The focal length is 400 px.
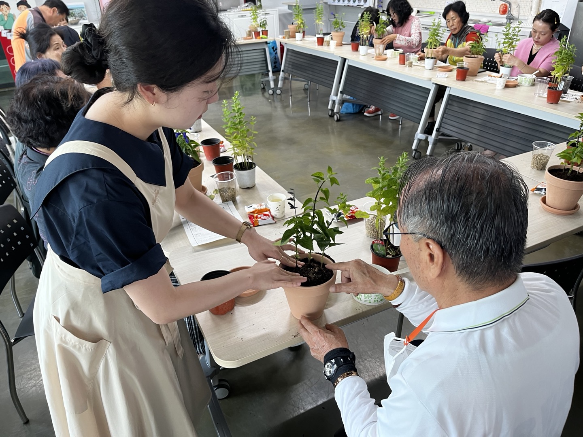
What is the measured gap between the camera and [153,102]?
0.97 metres

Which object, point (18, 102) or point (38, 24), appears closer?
point (18, 102)

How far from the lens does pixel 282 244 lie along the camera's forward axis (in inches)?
48.9

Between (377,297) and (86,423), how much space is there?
37.6 inches

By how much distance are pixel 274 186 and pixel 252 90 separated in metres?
5.67

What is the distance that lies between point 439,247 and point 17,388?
2.30 meters

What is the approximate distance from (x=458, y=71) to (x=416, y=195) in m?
3.57

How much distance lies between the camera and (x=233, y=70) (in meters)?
1.05

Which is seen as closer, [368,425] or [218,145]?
[368,425]

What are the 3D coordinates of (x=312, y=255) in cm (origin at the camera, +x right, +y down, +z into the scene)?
(7, 12, 131)

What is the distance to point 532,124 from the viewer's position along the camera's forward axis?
11.1 ft

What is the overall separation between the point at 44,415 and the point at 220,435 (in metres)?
0.96

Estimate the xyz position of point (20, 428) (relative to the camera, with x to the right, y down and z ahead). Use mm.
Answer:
(-1282, 995, 1894)

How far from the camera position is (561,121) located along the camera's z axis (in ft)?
9.80

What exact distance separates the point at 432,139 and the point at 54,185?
3958mm

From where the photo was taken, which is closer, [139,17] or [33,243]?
[139,17]

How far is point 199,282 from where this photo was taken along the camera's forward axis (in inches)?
43.6

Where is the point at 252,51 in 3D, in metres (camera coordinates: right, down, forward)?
(-0.68, -2.85, 6.84)

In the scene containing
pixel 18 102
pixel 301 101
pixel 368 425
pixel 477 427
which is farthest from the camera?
pixel 301 101

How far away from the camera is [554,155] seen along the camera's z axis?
2434 mm

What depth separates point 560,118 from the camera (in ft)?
9.80

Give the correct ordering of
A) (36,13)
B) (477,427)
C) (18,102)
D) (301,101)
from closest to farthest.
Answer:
(477,427)
(18,102)
(36,13)
(301,101)

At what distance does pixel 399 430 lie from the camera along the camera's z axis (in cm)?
82
